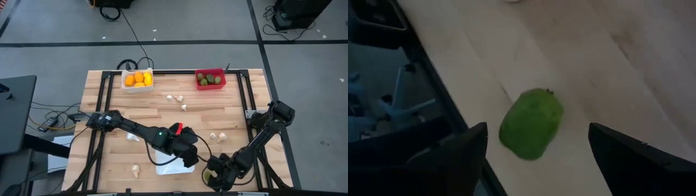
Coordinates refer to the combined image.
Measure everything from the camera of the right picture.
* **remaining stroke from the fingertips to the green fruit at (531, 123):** 0.007 m
